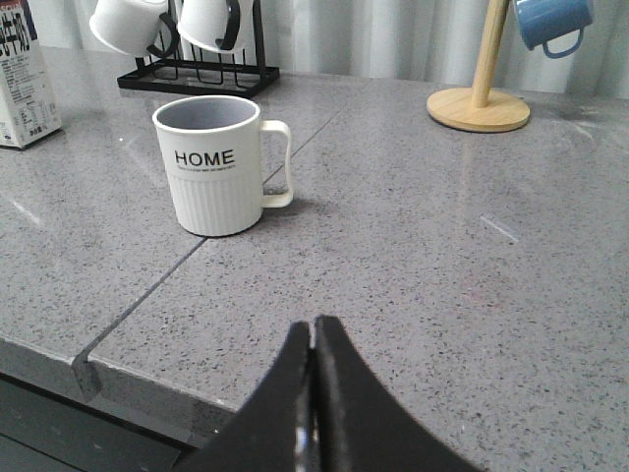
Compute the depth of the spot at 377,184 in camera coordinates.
18.9 in
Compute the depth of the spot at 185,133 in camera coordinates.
13.8 in
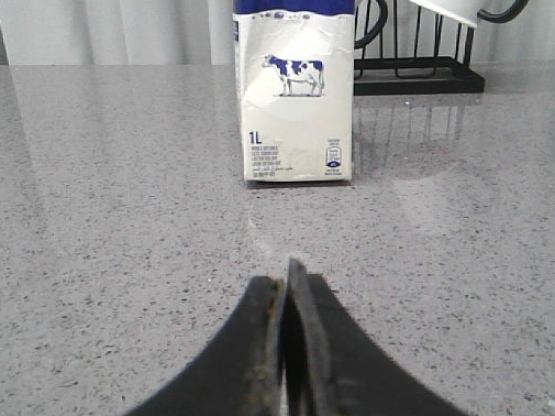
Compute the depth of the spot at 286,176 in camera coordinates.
14.4 in
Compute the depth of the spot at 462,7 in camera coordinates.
20.2 in
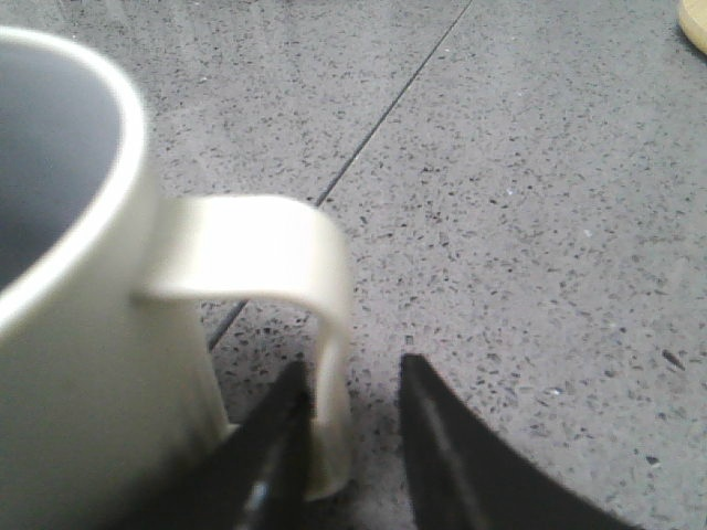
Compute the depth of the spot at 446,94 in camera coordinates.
10.1 in
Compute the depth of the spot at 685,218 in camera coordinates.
7.7 in
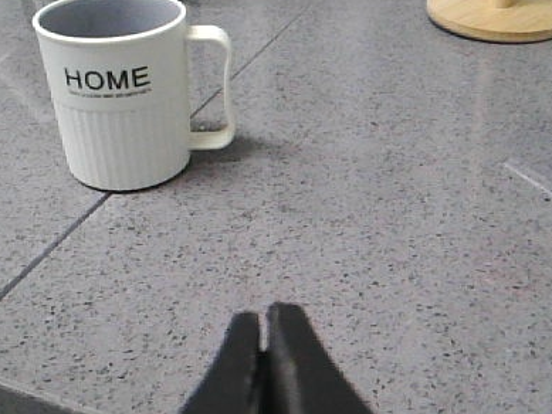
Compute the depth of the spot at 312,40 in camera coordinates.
23.6 in
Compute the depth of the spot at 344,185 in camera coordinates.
16.2 in
